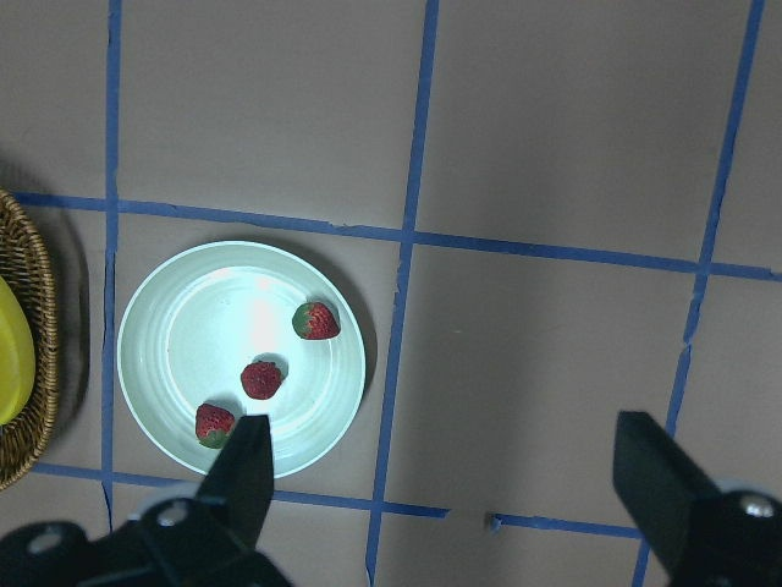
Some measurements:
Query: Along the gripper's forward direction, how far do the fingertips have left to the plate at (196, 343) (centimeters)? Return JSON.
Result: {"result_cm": 29.8}
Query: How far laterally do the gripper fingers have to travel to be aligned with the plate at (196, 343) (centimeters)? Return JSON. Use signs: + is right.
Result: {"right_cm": -18.7}
